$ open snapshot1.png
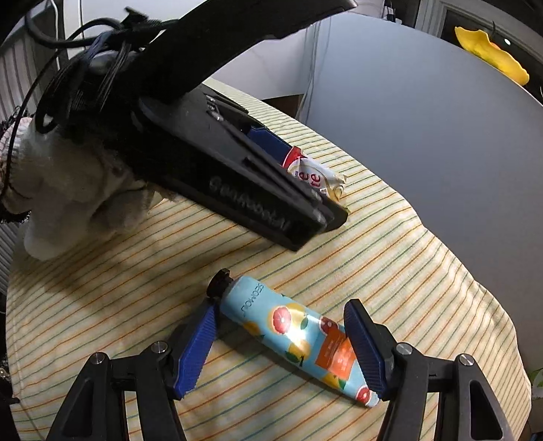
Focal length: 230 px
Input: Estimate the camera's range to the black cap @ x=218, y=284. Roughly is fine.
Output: 0.11 m
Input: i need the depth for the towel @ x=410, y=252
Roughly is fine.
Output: 0.15 m
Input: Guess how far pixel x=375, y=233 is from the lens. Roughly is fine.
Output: 0.16 m
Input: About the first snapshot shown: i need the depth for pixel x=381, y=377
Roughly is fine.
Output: 0.06 m
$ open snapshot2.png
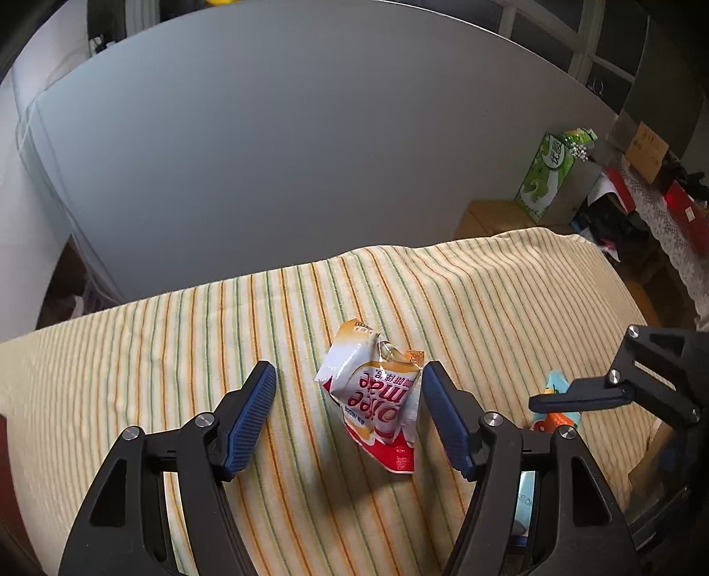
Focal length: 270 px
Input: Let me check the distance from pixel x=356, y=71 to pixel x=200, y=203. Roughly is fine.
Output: 0.34 m
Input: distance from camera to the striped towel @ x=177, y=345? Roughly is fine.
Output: 0.12 m
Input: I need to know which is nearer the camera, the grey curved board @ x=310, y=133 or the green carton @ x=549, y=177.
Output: The grey curved board
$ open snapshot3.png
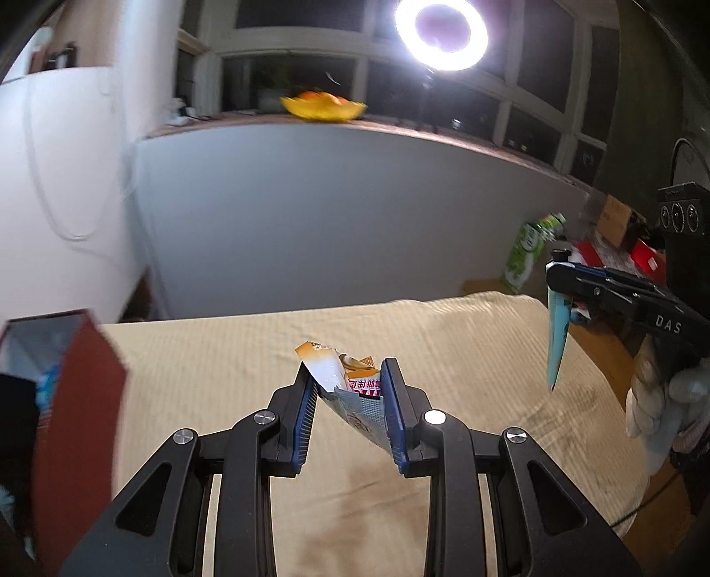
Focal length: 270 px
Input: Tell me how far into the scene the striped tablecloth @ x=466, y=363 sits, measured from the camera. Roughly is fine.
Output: 0.29 m
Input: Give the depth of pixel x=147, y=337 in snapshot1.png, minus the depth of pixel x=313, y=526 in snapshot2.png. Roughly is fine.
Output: 0.02 m
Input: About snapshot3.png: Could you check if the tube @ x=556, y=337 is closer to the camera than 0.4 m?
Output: Yes
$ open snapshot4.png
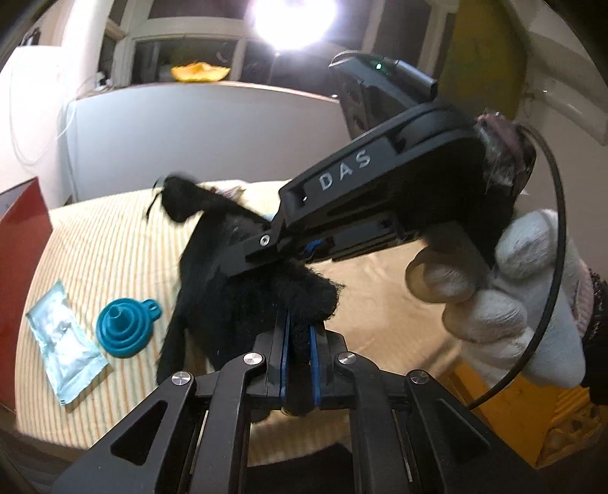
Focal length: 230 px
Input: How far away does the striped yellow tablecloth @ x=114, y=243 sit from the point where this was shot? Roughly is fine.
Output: 0.23 m
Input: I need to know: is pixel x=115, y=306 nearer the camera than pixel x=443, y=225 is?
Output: No
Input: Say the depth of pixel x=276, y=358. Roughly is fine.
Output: 0.08 m
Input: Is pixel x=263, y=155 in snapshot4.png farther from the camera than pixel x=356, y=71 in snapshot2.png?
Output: Yes
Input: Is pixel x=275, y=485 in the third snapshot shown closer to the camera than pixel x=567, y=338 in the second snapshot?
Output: No
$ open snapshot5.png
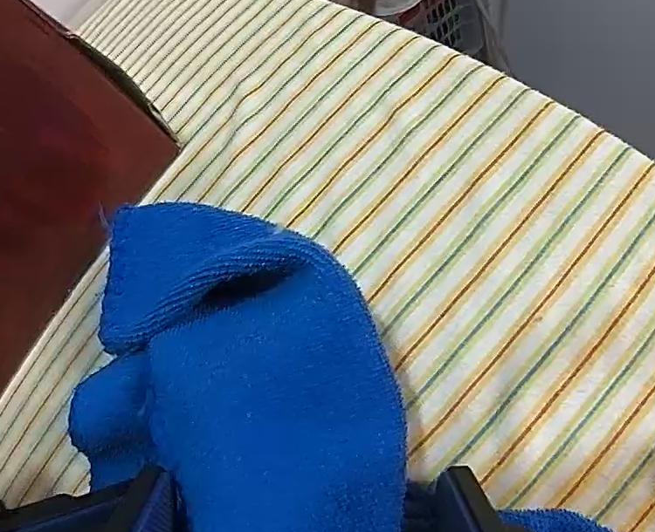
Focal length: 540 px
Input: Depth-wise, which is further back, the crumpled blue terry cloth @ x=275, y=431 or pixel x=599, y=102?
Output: Pixel x=599, y=102
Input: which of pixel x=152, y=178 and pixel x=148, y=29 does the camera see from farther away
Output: Pixel x=148, y=29
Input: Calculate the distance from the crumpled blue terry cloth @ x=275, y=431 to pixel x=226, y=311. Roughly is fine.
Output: 0.03 m
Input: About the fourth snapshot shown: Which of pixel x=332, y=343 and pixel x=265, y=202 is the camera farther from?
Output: Pixel x=265, y=202
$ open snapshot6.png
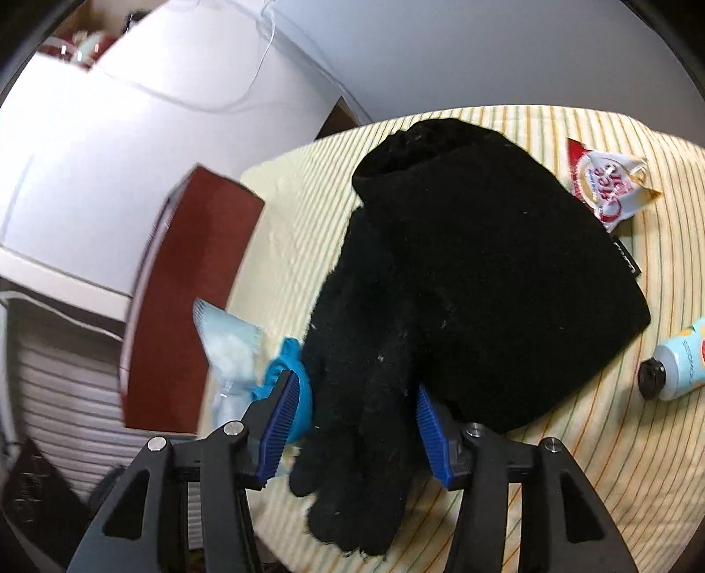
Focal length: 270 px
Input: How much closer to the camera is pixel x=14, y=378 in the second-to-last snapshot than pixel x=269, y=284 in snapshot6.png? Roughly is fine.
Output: 0.06 m
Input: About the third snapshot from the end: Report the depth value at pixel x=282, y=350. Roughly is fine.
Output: 0.09 m
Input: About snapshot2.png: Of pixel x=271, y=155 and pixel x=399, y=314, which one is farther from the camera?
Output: Pixel x=271, y=155
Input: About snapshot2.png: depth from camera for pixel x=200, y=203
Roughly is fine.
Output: 0.42 m
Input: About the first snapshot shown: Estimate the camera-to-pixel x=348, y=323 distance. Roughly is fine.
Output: 0.10 m
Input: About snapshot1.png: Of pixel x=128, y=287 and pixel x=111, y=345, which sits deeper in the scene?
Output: Pixel x=128, y=287
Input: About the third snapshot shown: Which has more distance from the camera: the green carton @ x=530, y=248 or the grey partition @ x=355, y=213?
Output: The green carton
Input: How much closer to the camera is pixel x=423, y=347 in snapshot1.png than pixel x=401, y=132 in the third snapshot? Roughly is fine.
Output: 0.41 m
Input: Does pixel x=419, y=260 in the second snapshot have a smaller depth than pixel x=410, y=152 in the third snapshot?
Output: Yes
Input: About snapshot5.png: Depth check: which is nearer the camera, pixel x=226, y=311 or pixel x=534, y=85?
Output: Pixel x=226, y=311
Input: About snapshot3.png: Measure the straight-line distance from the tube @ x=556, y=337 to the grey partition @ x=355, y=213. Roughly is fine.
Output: 0.52 m
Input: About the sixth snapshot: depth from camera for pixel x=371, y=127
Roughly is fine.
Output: 0.22 m
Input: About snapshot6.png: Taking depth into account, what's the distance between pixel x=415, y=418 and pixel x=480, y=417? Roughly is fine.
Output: 0.03 m
